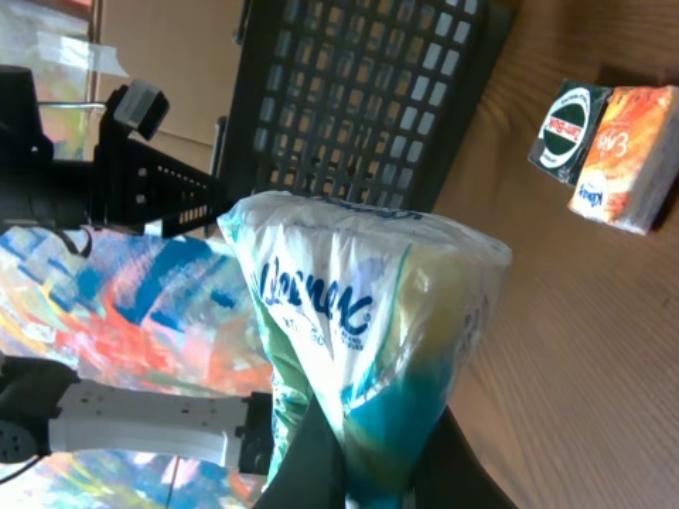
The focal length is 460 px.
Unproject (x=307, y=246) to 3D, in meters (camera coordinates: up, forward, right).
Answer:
(0.001, 0.076, -0.005)

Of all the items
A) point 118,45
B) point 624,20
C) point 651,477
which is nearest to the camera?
point 651,477

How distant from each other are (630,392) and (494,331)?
0.15 metres

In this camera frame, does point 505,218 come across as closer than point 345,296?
No

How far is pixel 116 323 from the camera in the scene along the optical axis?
113.4cm

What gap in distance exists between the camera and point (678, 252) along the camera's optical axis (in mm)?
218

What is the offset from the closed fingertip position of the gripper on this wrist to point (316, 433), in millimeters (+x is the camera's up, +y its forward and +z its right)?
(7, -25, -8)

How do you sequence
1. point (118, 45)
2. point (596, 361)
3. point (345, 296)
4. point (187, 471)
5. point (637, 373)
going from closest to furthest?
point (345, 296), point (637, 373), point (596, 361), point (118, 45), point (187, 471)

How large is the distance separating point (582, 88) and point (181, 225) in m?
0.34

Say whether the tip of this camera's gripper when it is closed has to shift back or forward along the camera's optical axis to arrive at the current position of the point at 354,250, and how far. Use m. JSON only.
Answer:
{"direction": "back", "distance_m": 0.023}

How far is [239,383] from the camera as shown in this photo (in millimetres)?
1223

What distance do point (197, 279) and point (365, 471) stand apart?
3.532ft

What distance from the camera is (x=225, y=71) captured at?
2.890ft

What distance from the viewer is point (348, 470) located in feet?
0.23

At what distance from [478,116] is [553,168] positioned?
24.2 cm

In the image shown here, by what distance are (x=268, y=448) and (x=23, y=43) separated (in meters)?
0.86

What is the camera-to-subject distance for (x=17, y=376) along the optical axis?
0.51m

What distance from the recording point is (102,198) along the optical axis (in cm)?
37.8

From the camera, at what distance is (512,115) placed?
43.7 centimetres

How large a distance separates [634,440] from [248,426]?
1.306 feet

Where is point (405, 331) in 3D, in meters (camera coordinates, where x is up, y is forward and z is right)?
(-0.011, 0.067, 0.010)

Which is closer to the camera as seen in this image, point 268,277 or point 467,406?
point 268,277

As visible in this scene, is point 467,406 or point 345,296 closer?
point 345,296

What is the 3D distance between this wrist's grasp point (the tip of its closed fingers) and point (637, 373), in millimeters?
198

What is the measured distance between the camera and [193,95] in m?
0.90

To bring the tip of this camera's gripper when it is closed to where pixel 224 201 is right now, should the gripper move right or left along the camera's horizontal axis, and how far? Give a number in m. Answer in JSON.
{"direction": "left", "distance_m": 0.118}

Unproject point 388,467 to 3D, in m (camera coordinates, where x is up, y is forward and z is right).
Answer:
(-0.032, 0.068, 0.007)
